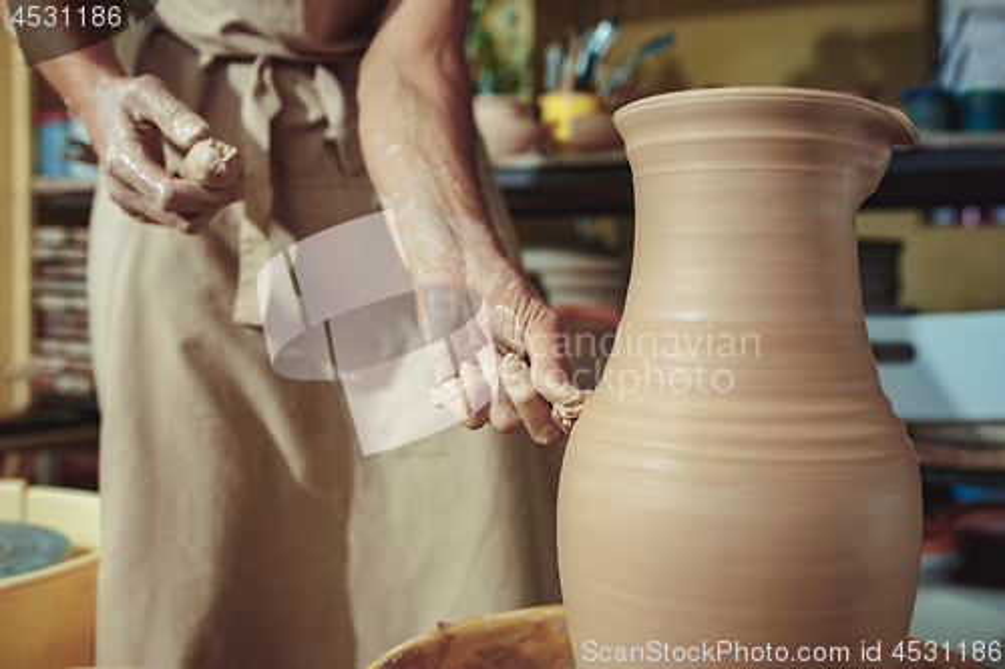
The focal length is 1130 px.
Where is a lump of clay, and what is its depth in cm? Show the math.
Pixel: (212, 163)
Edge pixels: (181, 165), (244, 161)
Apparent size = sqrt((244 - 181)**2 + (165 - 161)**2) = 63 px
True size ~ 4.9 cm
Distance = focal length * true size / apparent size = 1130 * 4.9 / 63 = 87.9 cm
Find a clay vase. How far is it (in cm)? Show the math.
Pixel: (744, 398)
Edge pixels: (728, 663), (760, 89)
Apparent size = sqrt((760 - 728)**2 + (663 - 89)**2) = 575 px
True size ~ 39.5 cm
Distance = focal length * true size / apparent size = 1130 * 39.5 / 575 = 77.6 cm
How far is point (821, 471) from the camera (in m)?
0.745
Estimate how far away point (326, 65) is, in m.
1.189
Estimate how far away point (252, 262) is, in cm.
113.0
